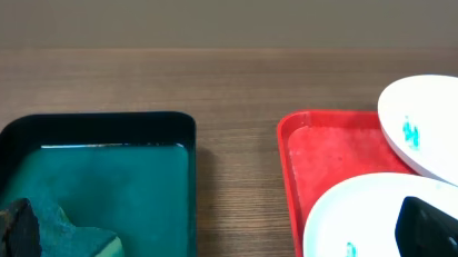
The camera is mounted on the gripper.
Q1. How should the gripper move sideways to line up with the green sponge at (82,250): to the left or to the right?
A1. left

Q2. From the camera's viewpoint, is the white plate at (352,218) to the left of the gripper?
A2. nope

